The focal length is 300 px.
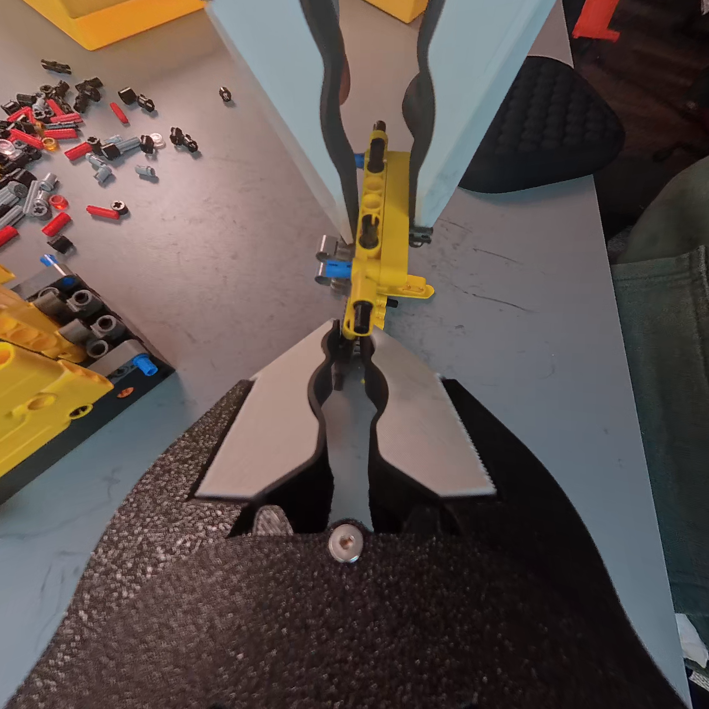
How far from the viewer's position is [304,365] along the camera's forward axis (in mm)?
103

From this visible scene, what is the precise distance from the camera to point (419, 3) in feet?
0.921

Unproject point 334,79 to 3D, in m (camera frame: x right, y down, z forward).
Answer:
(-0.005, -0.067, 0.072)

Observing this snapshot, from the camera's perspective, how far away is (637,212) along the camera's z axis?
1.131 feet

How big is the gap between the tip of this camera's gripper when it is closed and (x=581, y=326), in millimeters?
159

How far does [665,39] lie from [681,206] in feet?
10.343

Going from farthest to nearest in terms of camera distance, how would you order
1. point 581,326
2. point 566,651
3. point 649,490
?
point 581,326, point 649,490, point 566,651

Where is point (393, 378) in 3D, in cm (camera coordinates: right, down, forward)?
(1.3, 0.8, 9.8)

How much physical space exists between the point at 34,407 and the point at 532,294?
0.829ft

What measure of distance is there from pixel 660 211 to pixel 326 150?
0.293 m

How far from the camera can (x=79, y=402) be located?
0.104m

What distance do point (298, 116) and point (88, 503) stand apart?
169 millimetres

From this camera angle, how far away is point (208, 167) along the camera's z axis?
199 millimetres

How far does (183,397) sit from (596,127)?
36.3cm

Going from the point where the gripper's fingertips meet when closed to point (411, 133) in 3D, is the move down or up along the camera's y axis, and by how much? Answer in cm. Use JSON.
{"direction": "up", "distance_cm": 16.3}

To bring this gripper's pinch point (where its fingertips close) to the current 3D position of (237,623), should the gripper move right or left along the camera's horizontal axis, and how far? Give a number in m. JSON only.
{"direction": "left", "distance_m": 0.017}

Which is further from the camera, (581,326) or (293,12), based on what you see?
(581,326)

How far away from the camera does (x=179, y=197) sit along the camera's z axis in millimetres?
188

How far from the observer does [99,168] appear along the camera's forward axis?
0.180 metres

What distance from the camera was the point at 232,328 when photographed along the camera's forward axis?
0.540 feet

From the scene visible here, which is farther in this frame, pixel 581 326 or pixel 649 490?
pixel 581 326

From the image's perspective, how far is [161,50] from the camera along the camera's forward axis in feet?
0.751

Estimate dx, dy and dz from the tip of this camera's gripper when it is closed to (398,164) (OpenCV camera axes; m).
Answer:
(0.015, -0.051, -0.050)

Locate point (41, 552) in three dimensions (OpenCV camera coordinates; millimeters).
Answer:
(-127, 81, 121)

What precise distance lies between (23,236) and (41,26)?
7.50 inches

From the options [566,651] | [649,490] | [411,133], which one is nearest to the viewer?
[566,651]

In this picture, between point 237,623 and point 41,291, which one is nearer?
point 237,623
